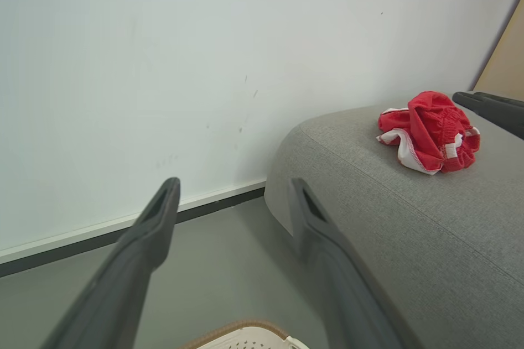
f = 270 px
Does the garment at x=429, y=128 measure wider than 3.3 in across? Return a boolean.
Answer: True
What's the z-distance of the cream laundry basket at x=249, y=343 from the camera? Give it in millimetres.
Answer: 412 mm
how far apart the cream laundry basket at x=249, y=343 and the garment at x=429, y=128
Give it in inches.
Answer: 17.4 in
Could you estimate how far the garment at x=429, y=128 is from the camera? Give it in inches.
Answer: 16.4 in
